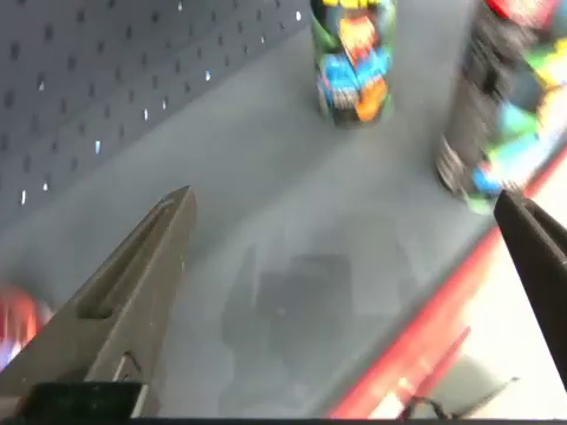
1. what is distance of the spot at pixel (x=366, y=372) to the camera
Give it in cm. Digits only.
23.0
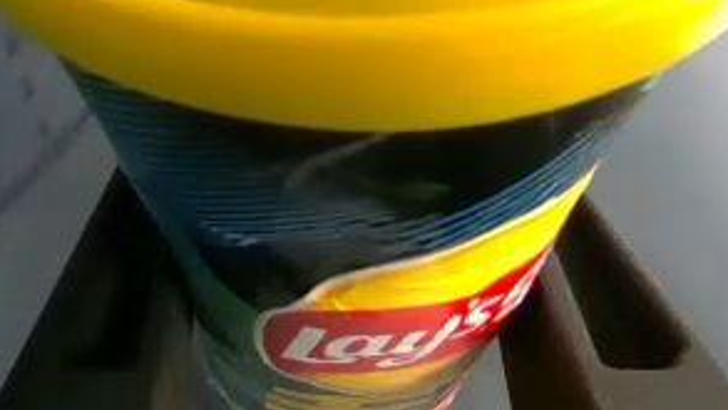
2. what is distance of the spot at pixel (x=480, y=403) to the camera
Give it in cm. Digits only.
26.3
